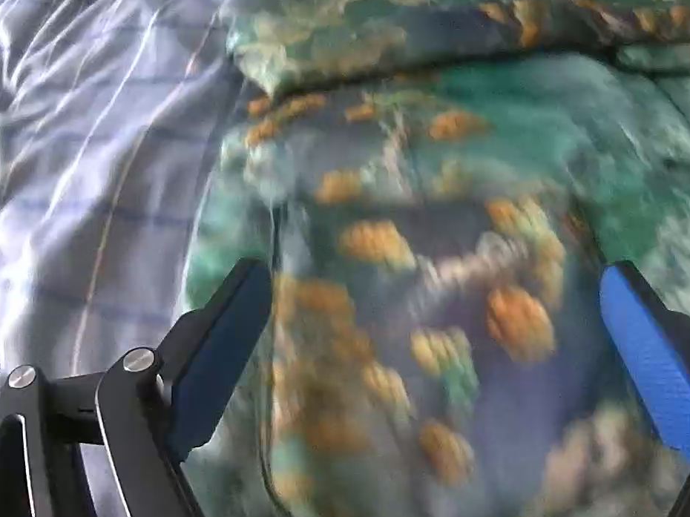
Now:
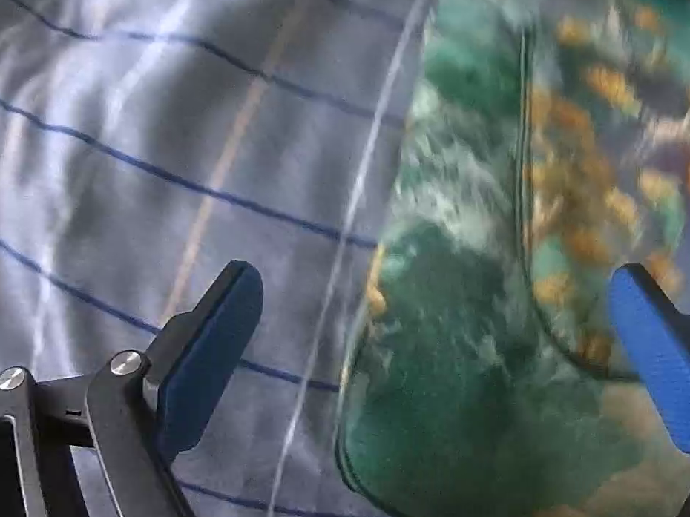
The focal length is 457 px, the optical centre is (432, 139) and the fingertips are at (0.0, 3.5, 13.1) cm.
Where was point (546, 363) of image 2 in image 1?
out of view
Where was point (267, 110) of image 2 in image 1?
[93, 338]
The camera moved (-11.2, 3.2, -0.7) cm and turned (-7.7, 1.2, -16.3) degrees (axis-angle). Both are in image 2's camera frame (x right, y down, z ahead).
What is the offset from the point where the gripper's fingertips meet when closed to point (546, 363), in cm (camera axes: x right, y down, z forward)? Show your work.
Same point in image 1: out of view, so can't triangulate
Estimated depth ≈ 11.8 cm
Right of the camera ≈ 3.3 cm
Down from the camera ≈ 6.5 cm
From the fingertips = (right, down, depth) - fingertips = (3.3, 6.5, 11.8) - (0.0, 3.5, 13.1) = (3.3, 3.0, -1.3) cm
Would closing now pinch that exact spot? no
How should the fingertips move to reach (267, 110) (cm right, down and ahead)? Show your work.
Same point in image 1: (93, 338)
Lens distortion: too large to triangulate
Estimated depth ≈ 16.0 cm
Right of the camera ≈ -6.1 cm
Down from the camera ≈ -1.1 cm
From the fingertips = (right, down, depth) - fingertips = (-6.1, -1.1, 16.0) - (0.0, 3.5, 13.1) = (-6.1, -4.6, 2.9) cm
Would closing now pinch that exact spot? no
